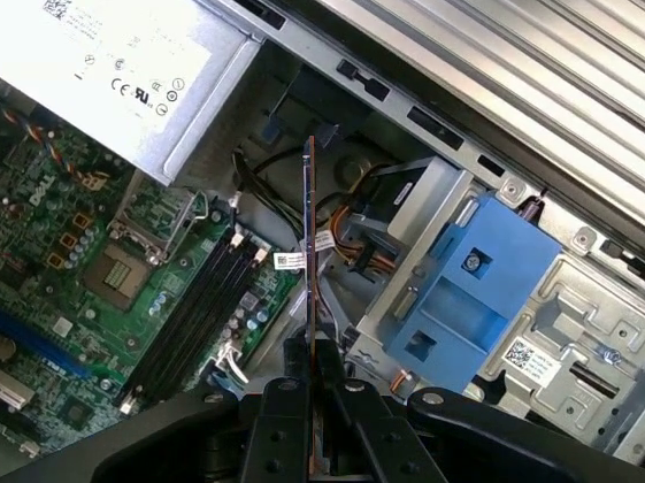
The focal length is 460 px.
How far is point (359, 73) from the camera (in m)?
0.19
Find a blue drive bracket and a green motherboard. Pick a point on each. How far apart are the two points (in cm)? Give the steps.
Blue drive bracket: pixel (491, 261), depth ≈ 19.6 cm
Green motherboard: pixel (75, 277), depth ≈ 34.8 cm
Difference across the image ≈ 25.1 cm
Depth difference = 34.8 - 19.6 = 15.2 cm
Total distance = √(difference across the image² + depth difference²) = √(25.1² + 15.2²) = 29.3 cm
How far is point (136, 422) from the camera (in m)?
0.10
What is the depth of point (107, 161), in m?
0.34
